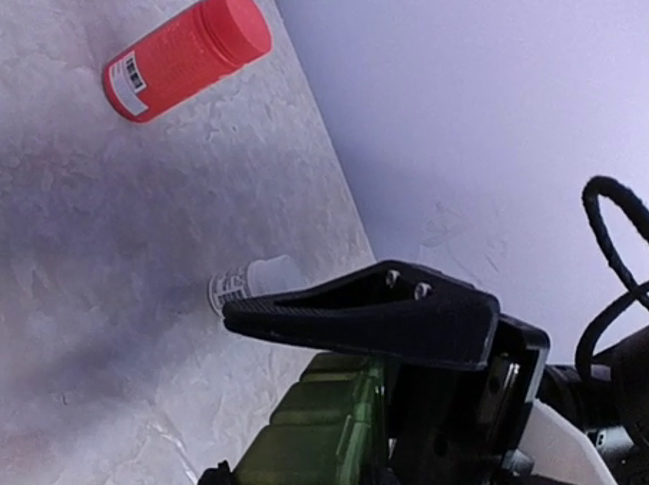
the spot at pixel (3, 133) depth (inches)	8.8
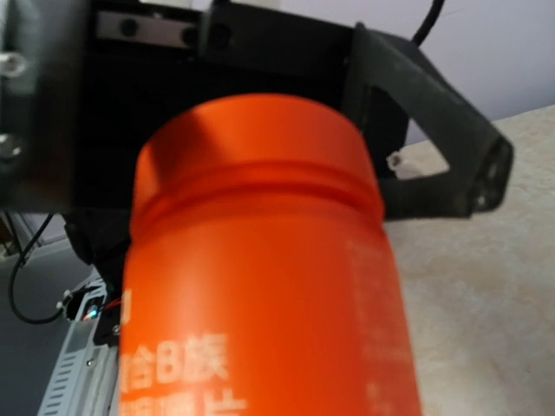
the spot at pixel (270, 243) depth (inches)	2.4
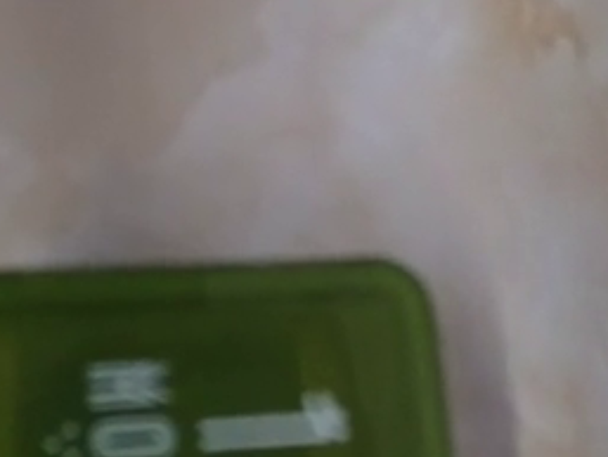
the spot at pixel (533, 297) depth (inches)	5.1
